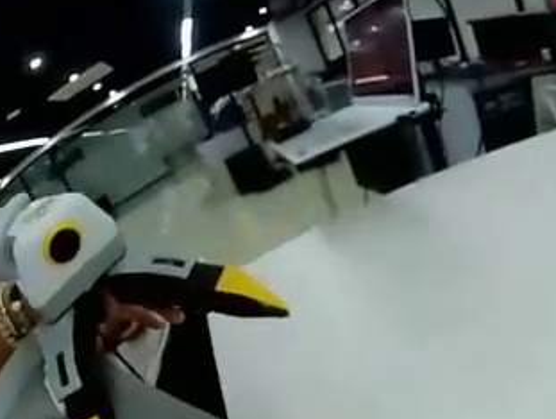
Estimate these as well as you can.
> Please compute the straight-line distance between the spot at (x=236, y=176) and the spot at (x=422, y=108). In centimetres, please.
339
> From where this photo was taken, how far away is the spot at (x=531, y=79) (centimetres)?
171
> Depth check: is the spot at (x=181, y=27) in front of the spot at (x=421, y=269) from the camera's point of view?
no
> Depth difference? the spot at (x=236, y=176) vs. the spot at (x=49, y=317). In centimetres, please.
373
